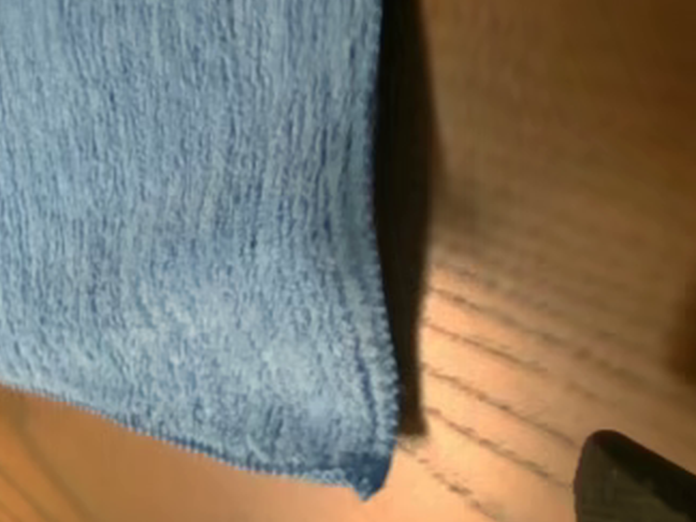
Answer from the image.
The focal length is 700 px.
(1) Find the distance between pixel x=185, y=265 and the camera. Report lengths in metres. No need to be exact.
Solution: 0.16 metres
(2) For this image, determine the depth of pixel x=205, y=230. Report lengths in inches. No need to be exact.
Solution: 6 inches
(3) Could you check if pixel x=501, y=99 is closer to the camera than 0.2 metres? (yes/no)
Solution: yes
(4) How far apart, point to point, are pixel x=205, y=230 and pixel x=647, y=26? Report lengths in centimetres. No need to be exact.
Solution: 9 centimetres
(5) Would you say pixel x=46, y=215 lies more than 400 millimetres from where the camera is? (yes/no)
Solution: no
